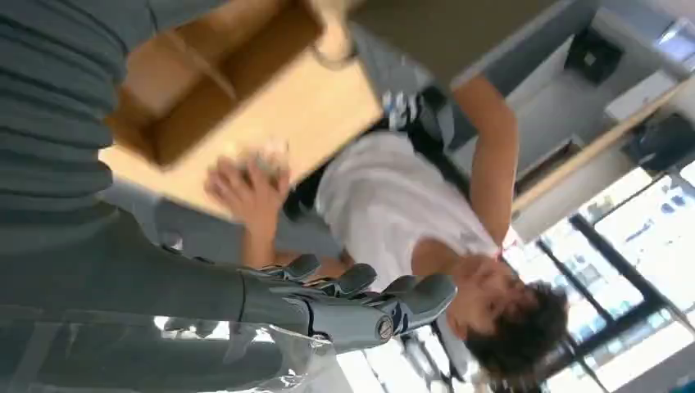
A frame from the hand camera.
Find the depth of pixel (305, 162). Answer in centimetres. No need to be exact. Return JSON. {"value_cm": 71}
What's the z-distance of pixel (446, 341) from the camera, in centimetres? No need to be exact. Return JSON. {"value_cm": 186}
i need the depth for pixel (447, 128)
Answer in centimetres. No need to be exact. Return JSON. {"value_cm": 129}
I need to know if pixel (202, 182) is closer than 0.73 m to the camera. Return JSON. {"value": true}
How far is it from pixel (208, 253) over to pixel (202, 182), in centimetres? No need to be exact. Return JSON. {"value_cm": 194}
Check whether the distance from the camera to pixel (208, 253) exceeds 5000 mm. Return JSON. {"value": false}
